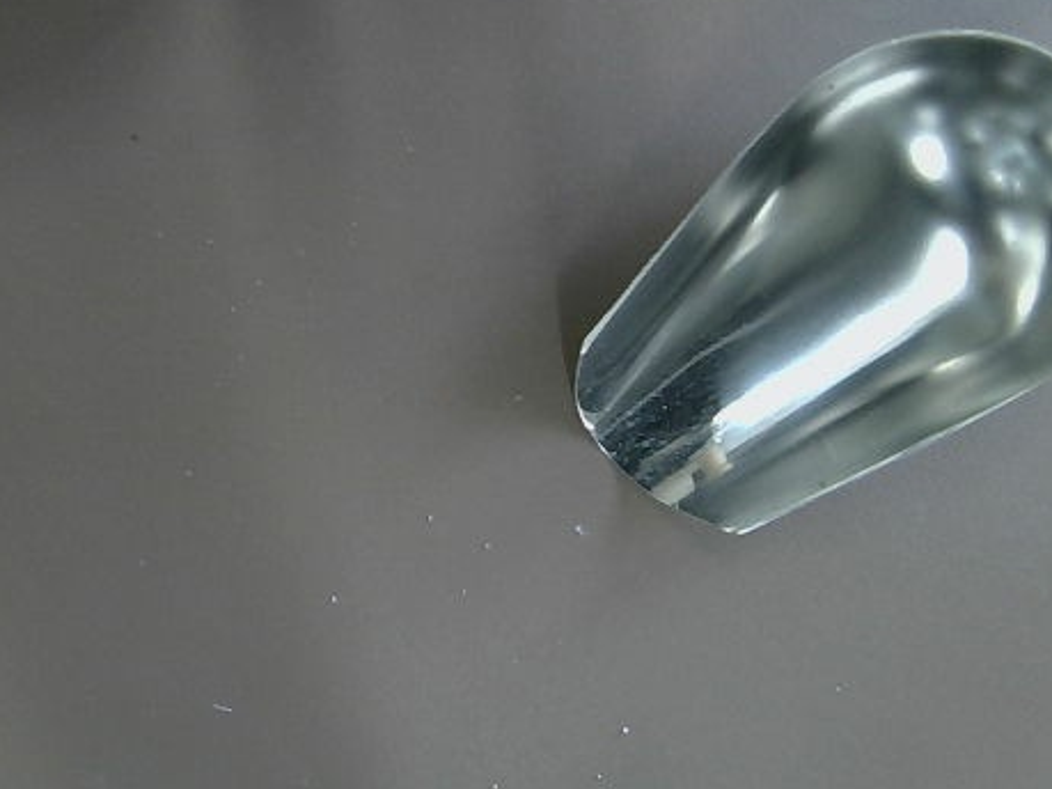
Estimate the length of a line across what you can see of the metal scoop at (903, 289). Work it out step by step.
Physical size ≈ 9.9 cm
Endpoints: (805, 93), (969, 421)
Size in the image = sqrt((969 - 805)^2 + (421 - 93)^2) = 367 px
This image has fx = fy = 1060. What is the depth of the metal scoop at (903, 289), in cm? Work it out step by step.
Depth = focal length * physical size / size in the image = 1060 * 9.9 / 367 = 28.6 cm
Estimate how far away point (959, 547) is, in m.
0.31
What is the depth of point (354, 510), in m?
0.31
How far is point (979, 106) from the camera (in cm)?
26.1
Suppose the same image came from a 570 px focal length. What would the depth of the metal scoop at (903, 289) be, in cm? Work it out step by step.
Depth = focal length * physical size / size in the image = 570 * 9.9 / 367 = 15.4 cm
